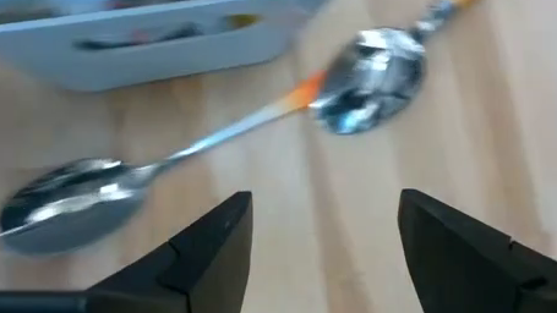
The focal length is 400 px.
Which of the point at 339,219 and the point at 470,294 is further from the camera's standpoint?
the point at 339,219

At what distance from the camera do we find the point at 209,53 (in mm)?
152

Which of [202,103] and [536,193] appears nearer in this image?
[202,103]

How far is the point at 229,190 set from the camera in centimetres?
18.1

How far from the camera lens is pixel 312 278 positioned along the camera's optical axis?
7.24 inches

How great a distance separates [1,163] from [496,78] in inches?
9.66

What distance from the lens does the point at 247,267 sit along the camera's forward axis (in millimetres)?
99

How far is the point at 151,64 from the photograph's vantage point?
5.94 inches

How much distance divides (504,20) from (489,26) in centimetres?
1.2

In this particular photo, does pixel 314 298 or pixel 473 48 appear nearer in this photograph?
pixel 314 298

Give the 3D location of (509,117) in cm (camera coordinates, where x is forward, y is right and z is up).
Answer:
(21.4, 12.8, 2.1)

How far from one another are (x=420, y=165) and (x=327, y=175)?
50 mm

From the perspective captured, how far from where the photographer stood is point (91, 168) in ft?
0.53

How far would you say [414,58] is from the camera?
0.20 m

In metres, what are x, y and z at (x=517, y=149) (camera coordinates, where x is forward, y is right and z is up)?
(0.212, 0.131, 0.004)

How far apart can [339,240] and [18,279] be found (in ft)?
0.44

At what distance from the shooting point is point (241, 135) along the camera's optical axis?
0.18 meters

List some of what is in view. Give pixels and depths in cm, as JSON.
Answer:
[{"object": "all-metal spoon", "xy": [61, 201], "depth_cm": 14.8}, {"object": "wooden-handled spoon", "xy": [387, 91], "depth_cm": 19.8}]
